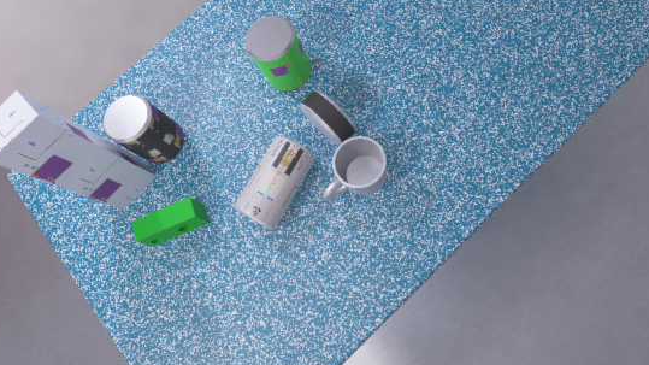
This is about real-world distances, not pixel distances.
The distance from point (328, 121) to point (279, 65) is 4.4 inches.
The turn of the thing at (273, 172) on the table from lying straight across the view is 60 degrees.
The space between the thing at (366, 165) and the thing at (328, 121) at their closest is 0.4 inches.
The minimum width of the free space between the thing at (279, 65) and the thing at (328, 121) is 1.7 inches.
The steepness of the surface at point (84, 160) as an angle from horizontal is 90 degrees.
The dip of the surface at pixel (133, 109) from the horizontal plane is 0 degrees.
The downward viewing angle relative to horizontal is 71 degrees.
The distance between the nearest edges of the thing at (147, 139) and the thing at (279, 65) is 6.2 inches.
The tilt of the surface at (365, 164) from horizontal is 0 degrees.
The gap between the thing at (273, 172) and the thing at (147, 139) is 5.7 inches.
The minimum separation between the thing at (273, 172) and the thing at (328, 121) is 1.4 inches.
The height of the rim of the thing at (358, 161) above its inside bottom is 2.4 inches.
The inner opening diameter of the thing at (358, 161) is 2.6 inches.
